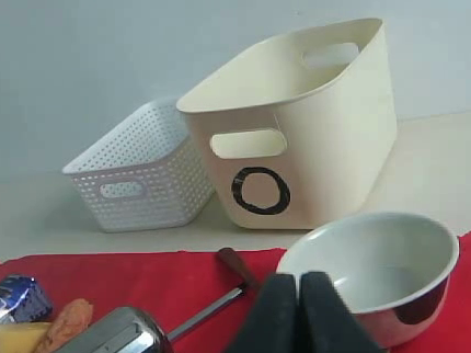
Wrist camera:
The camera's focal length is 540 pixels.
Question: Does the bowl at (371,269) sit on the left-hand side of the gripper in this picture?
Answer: No.

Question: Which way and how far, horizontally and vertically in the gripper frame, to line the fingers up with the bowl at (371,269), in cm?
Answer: 6.6 cm right / 14.9 cm down.

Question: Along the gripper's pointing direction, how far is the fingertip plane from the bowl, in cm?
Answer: Roughly 26.3 cm.

